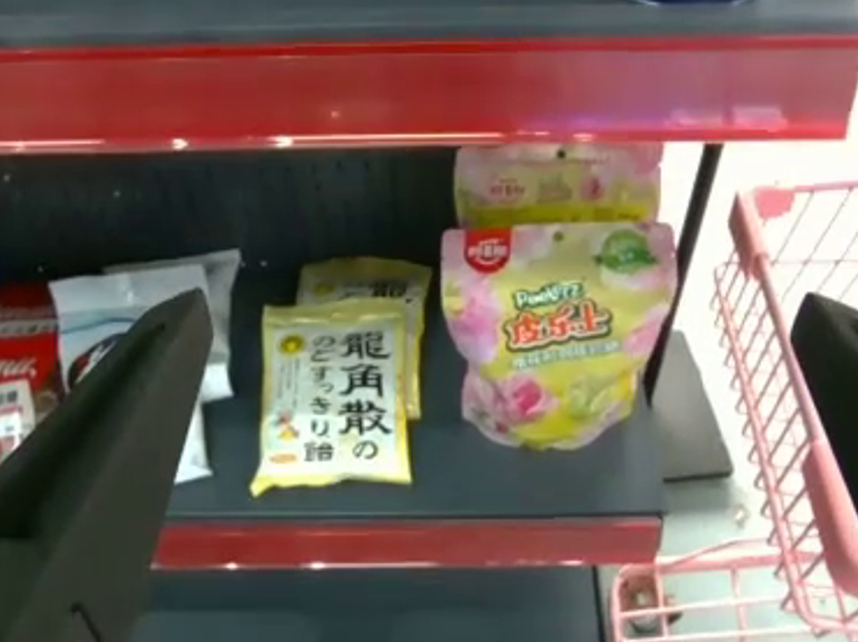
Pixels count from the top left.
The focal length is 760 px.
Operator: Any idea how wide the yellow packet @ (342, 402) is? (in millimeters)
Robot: I'd put it at 127mm.
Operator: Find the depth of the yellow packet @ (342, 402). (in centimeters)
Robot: 66.5cm, roughly.
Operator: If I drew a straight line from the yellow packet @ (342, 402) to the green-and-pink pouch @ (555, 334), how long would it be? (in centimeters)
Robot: My estimate is 20.2cm.
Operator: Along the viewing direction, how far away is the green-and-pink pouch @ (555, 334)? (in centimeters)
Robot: Its depth is about 58.1cm.
